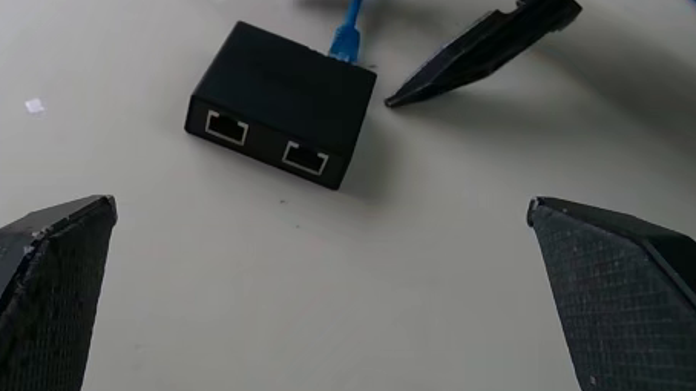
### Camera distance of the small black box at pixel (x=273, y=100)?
21 centimeters

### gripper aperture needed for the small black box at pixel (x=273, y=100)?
6 centimeters

